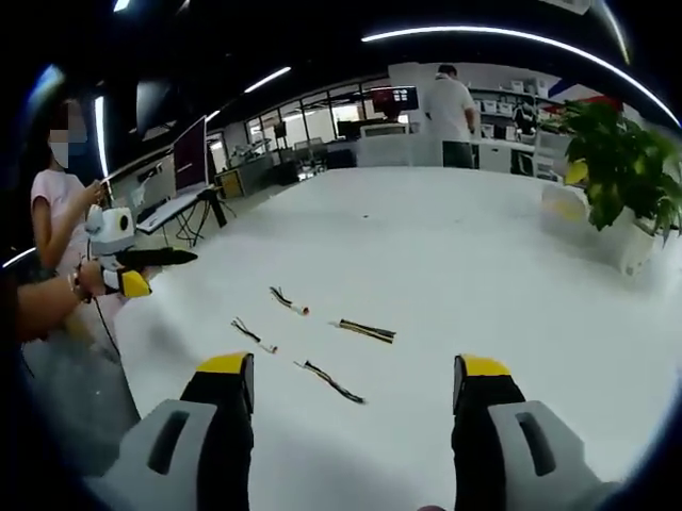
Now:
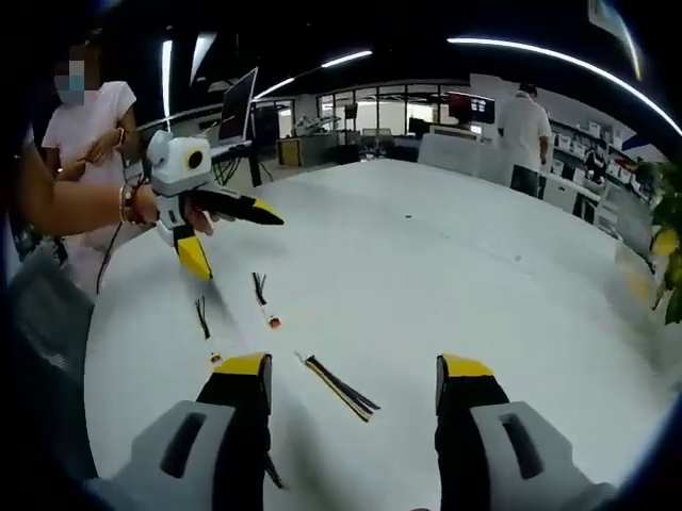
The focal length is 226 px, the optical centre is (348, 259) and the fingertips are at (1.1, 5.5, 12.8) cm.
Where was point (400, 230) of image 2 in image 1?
[361, 230]
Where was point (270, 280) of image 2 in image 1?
[284, 289]
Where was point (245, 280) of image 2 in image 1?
[266, 294]
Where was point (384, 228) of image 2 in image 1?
[349, 231]
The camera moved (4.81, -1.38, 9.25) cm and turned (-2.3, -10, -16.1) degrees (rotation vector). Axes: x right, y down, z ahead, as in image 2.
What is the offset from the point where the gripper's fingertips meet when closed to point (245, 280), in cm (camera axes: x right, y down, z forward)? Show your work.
In image 1: (266, 294)
Lens distortion: small
With the camera's turn undone = (266, 294) rotated by (2.3, 10, 16.1) degrees = (303, 266)
Shift in x = 303 - 245 = 58 px
Pixels from centre = 303 - 348 = -45 px
Depth = (focal length * move right - pixels from centre * move ahead) / shift = (226 * 4.81 - (-45) * 9.25) / 58 = (1087.06 - (-416.25)) / 58 = 1503.31 / 58 = 25.9 cm
Right of the camera ~ -12.9 cm
Down from the camera ~ 2.6 cm
Offset = (right, down, depth) - fingertips = (-12.9, 2.6, 25.9) - (1.1, 5.5, 12.8) = (-14.0, -2.9, 13.1) cm
Would closing now pinch that exact spot? no
